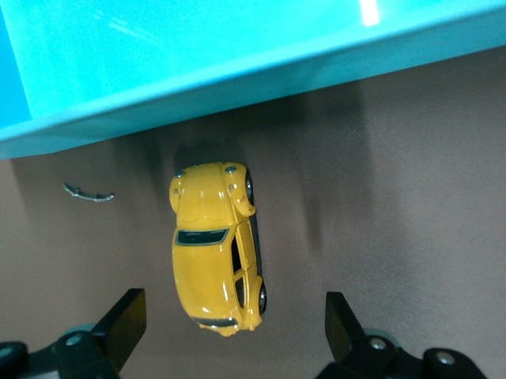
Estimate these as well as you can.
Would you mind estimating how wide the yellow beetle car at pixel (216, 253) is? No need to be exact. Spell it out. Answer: Fifty millimetres.
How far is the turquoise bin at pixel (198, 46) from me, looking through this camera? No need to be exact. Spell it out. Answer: One hundred eighty-one millimetres.
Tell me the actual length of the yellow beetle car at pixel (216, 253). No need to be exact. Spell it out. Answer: One hundred one millimetres.
